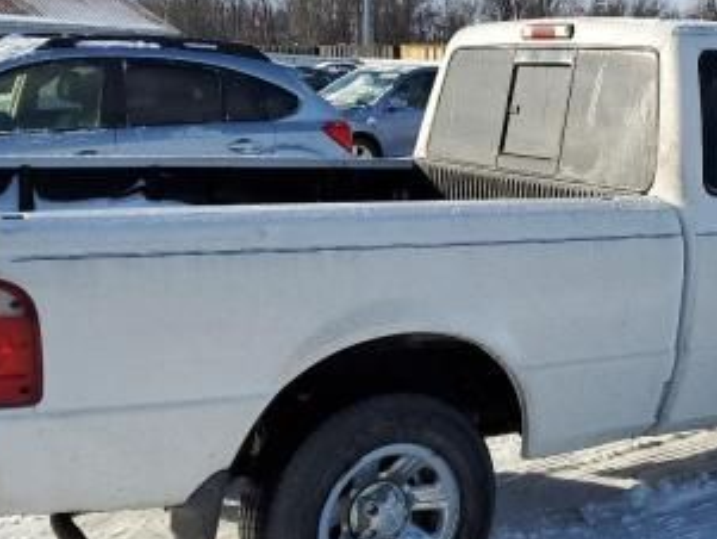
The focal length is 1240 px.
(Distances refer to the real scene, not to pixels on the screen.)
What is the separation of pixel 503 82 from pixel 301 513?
7.85 ft

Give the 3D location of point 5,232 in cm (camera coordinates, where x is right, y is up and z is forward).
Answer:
(-88, 9, 326)

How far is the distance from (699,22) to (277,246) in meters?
2.02

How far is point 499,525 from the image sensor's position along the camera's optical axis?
480 centimetres

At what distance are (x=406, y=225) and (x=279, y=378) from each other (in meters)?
0.58

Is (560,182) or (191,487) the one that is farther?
(560,182)

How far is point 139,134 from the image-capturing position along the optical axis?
8.17m

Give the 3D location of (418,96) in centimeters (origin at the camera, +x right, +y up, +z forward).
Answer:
(80, 228, 1651)

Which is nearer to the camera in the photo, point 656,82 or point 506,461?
point 656,82

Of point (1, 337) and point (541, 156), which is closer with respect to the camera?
point (1, 337)

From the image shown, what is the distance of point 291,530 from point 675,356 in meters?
1.52

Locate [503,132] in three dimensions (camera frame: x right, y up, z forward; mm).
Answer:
(622, 586, 5288)

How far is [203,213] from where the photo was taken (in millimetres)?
3465

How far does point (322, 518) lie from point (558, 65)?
2211mm

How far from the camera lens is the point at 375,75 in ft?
57.8

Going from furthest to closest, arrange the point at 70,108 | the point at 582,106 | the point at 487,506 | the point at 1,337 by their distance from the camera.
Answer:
the point at 70,108, the point at 582,106, the point at 487,506, the point at 1,337

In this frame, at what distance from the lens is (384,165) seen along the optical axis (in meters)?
5.80

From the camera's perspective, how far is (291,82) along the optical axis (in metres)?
8.79

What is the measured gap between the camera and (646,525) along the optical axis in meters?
4.76

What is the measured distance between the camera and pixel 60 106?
8039mm

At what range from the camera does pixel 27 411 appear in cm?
334

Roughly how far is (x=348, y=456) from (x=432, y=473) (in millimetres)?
343

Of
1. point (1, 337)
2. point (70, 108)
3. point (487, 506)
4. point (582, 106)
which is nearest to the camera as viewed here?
point (1, 337)
